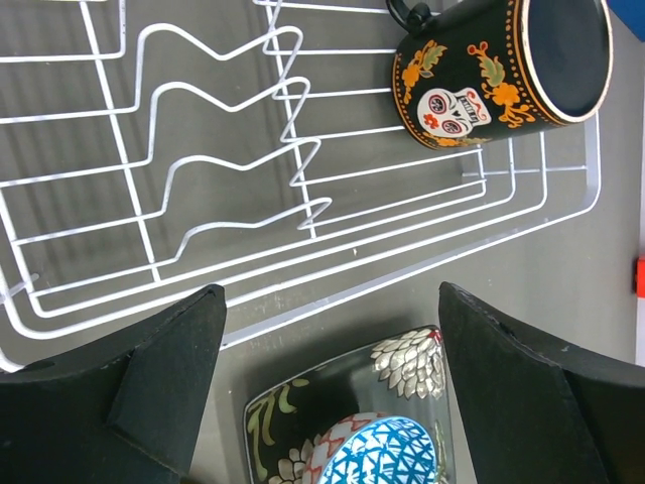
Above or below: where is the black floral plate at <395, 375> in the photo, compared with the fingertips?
below
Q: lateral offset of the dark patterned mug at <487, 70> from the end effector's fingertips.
0.10 metres right
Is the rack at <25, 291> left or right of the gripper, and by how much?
0.18 metres left
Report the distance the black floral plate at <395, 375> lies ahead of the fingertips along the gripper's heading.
approximately 0.06 metres
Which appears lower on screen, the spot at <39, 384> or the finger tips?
the spot at <39, 384>
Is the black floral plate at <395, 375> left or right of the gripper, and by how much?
0.06 metres right
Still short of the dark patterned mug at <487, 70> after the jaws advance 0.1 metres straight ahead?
yes
